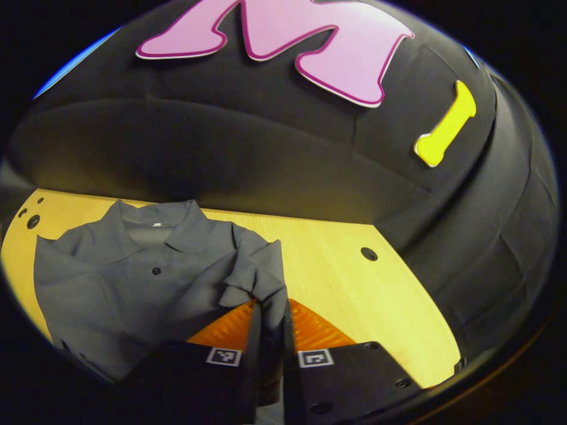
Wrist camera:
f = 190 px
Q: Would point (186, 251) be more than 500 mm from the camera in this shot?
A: no
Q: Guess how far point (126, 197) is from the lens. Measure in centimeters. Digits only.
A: 29.0
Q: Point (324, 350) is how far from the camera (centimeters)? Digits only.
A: 6.3
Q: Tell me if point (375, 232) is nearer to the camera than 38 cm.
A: no
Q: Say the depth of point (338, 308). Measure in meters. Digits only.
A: 0.285
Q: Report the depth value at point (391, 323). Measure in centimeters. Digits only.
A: 27.4
